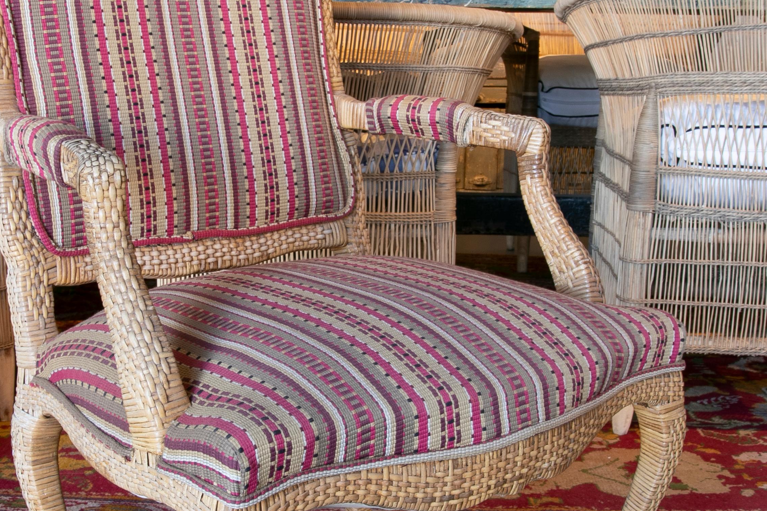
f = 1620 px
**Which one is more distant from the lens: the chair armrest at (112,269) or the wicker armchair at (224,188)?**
The wicker armchair.

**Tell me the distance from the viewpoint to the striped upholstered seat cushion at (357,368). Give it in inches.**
Roughly 66.9 inches.

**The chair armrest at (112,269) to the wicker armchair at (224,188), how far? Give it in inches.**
Roughly 16.2 inches.

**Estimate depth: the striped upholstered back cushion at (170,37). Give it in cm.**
Roughly 205.2 centimeters.

